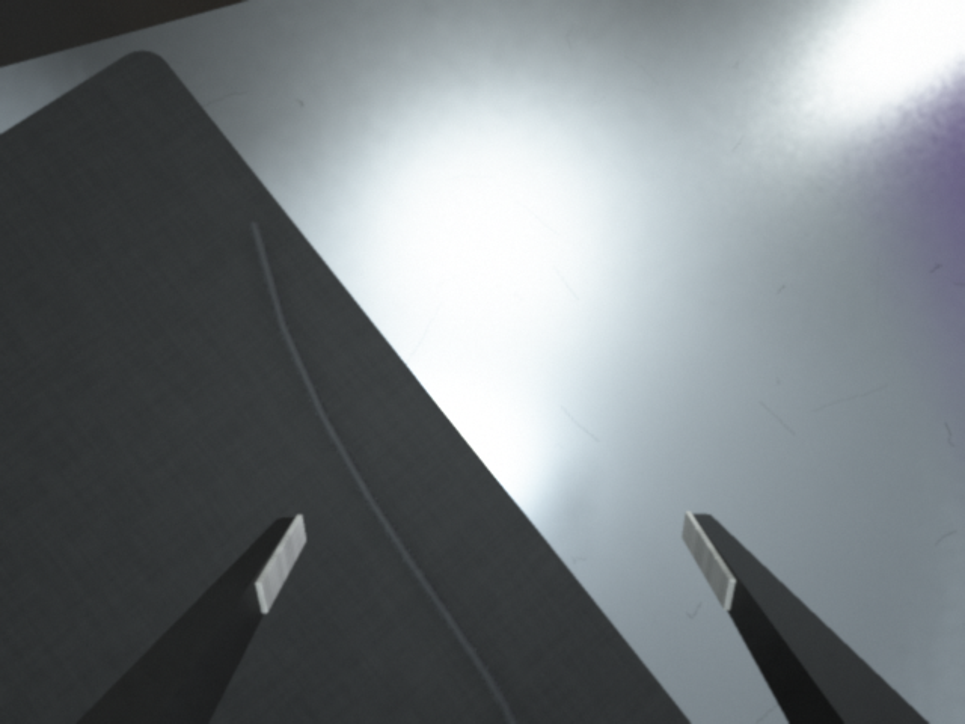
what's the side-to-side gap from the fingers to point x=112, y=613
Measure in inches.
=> Seen from the wrist camera, point x=112, y=613 is offset from the fingertips by 5.4 inches to the left.
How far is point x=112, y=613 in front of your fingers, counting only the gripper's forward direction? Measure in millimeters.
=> The approach depth from the fingertips to point x=112, y=613 is about 22 millimeters.
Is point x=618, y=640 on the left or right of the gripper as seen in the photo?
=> In this image, point x=618, y=640 sits on the gripper's right.
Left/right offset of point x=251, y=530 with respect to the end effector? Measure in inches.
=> For the fingers to line up with point x=251, y=530, the hand should shift 3.5 inches to the left.
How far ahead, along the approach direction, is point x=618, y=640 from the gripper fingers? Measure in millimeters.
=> Looking down the gripper's axis, the fingertips are behind point x=618, y=640 by 27 millimeters.
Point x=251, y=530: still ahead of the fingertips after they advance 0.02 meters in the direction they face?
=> yes
